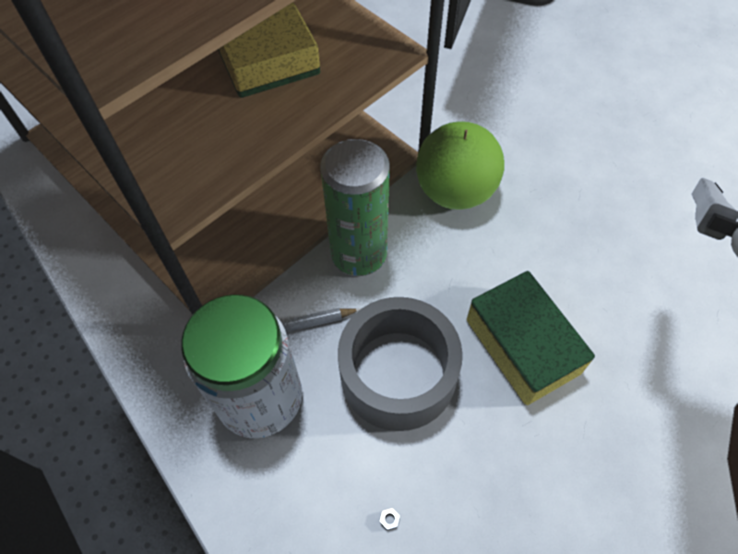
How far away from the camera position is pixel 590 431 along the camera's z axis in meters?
0.520

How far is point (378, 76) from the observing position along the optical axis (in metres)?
0.525

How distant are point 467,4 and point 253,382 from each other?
442mm

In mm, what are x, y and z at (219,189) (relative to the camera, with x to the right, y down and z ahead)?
(-110, -64, 470)

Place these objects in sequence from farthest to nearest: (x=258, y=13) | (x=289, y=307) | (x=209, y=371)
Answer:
(x=289, y=307), (x=209, y=371), (x=258, y=13)

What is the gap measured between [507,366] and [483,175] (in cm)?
17.0

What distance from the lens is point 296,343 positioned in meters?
0.561

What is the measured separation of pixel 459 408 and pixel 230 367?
0.207 meters

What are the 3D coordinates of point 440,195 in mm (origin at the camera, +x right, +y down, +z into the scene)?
(66, -75, 588)

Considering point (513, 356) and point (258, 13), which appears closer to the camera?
point (258, 13)

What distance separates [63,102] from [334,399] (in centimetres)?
32.6

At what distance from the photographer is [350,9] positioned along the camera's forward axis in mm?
565

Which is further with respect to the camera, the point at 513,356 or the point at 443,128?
the point at 443,128

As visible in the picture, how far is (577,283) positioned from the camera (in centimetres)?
58.7

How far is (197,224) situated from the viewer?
1.495 ft

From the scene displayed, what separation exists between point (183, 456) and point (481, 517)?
240 mm

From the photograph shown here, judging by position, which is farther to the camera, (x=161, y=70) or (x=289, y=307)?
(x=289, y=307)

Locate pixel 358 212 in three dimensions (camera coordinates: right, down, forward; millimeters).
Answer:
(-8, -50, 500)

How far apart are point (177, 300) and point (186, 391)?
89 millimetres

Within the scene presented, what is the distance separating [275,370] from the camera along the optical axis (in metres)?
0.436

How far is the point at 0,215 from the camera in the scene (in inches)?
68.93

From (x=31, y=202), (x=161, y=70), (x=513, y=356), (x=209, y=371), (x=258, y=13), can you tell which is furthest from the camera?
(x=31, y=202)

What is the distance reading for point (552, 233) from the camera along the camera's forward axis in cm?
61.4
